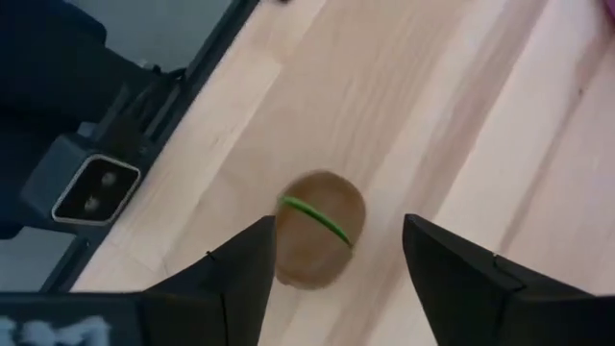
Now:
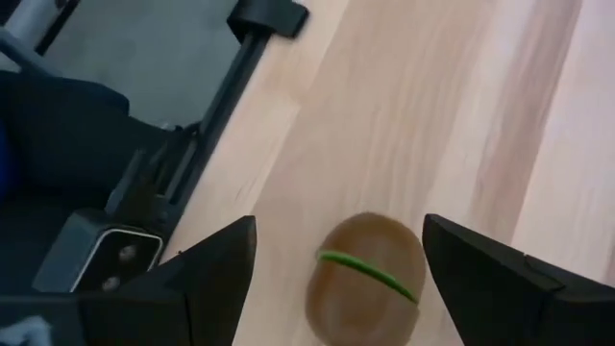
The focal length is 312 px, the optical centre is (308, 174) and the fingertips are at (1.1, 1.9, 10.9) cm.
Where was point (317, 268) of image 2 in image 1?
[278, 209]
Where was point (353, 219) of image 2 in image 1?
[312, 174]
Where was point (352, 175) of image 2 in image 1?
[318, 137]
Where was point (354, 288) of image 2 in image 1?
[305, 229]
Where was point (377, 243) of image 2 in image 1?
[329, 196]
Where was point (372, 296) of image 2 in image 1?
[318, 237]
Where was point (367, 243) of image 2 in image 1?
[321, 195]
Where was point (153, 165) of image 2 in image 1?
[139, 102]
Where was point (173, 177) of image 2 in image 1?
[155, 116]
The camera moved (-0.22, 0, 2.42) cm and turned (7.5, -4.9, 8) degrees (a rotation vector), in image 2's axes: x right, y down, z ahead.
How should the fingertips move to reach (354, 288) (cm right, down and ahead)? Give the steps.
Match in image 1: (305, 229)
Lens distortion: small, but the parallax is too slight for a reliable depth
Depth ≈ 12.6 cm
Right of the camera = (x - centre x) * depth / focal length = (354 - 308) * 12.6 / 312 = 1.9 cm
Down from the camera = (y - centre y) * depth / focal length = (288 - 174) * 12.6 / 312 = 4.6 cm
From the fingertips = (right, down, depth) - fingertips = (1.9, 4.6, 12.6) - (1.1, 1.9, 10.9) = (0.8, 2.7, 1.7) cm
Between the fingers? no
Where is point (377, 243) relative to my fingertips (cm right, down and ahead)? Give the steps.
Match in image 1: (329, 196)
Lens distortion: small
With the camera's turn undone = (329, 196) rotated by (-7.5, 4.9, -8) degrees = (362, 233)
Disparity in x = 362 - 377 = -15 px
Pixels from centre = 362 - 308 = 54 px
Depth = (focal length * move right - pixels from centre * move ahead) / disparity = (312 * (-0.22) - 54 * 2.42) / (-15) = (-68.64 - 130.68) / (-15) = -199.32 / (-15) = 13.3 cm
Right of the camera = (x - centre x) * depth / focal length = (377 - 308) * 13.3 / 312 = 2.9 cm
Down from the camera = (y - centre y) * depth / focal length = (243 - 174) * 13.3 / 312 = 2.9 cm
From the fingertips = (right, down, depth) - fingertips = (2.9, 2.9, 13.3) - (1.1, 1.9, 10.9) = (1.8, 1.0, 2.4) cm
Between the fingers? no
